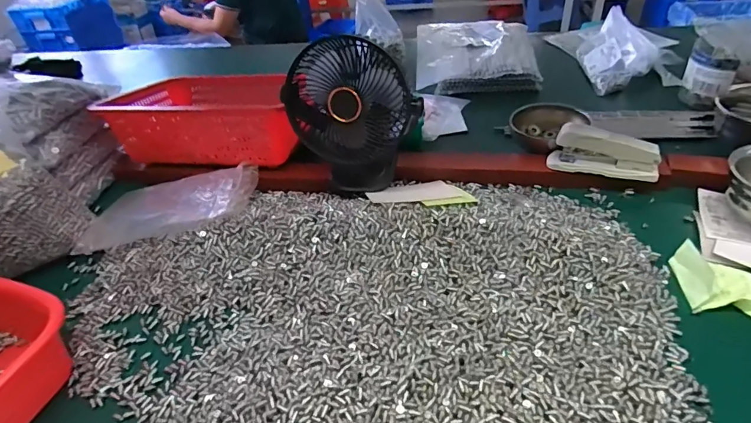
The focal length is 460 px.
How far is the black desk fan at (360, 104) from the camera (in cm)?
56.0
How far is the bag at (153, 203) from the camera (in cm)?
58.5
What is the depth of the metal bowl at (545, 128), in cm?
66.0
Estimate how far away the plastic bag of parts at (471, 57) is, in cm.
94.4
